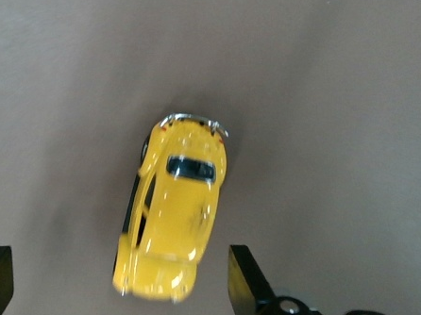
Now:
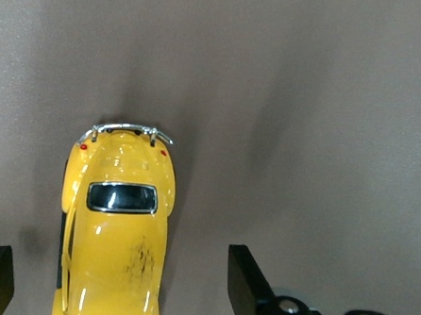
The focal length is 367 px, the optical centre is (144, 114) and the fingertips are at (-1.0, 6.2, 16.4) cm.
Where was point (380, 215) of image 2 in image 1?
[377, 217]
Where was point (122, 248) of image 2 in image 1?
[188, 204]
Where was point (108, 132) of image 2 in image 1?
[181, 120]
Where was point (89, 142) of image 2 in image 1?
[167, 126]
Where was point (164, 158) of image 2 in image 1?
[220, 145]
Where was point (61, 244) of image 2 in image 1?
[132, 200]
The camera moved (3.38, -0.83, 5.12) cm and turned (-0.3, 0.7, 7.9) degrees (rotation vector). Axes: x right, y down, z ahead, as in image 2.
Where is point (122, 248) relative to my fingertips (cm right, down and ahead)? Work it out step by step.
In image 1: (188, 204)
Lens distortion: small
Corrected for the turn = (188, 204) rotated by (0.3, -0.7, -7.9) degrees = (195, 195)
Shift in x = 195 - 122 = 73 px
Pixels from centre = 195 - 144 = 51 px
Depth = (focal length × move right - pixels from centre × move ahead) / shift = (367 × 3.38 - 51 × 5.12) / 73 = (1240.46 - 261.12) / 73 = 979.34 / 73 = 13.4 cm
Right of the camera = (x - centre x) × depth / focal length = (122 - 144) × 13.4 / 367 = -0.8 cm
Down from the camera = (y - centre y) × depth / focal length = (248 - 114) × 13.4 / 367 = 4.9 cm
From the fingertips = (right, down, depth) - fingertips = (-0.8, 4.9, 13.4) - (-1.0, 6.2, 16.4) = (0.2, -1.3, -3.0) cm
If I closed now, would that point be between the fingertips? maybe
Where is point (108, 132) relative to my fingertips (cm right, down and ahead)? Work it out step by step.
In image 1: (181, 120)
Lens distortion: small
Corrected for the turn = (181, 120) rotated by (0.3, -0.7, -7.9) degrees = (177, 113)
Shift in x = 177 - 108 = 69 px
Pixels from centre = 177 - 144 = 33 px
Depth = (focal length × move right - pixels from centre × move ahead) / shift = (367 × 3.38 - 33 × 5.12) / 69 = (1240.46 - 168.96) / 69 = 1071.5 / 69 = 15.5 cm
Right of the camera = (x - centre x) × depth / focal length = (108 - 144) × 15.5 / 367 = -1.5 cm
Down from the camera = (y - centre y) × depth / focal length = (132 - 114) × 15.5 / 367 = 0.8 cm
From the fingertips = (right, down, depth) - fingertips = (-1.5, 0.8, 15.5) - (-1.0, 6.2, 16.4) = (-0.5, -5.4, -0.9) cm
If I closed now, would that point be between the fingertips? no
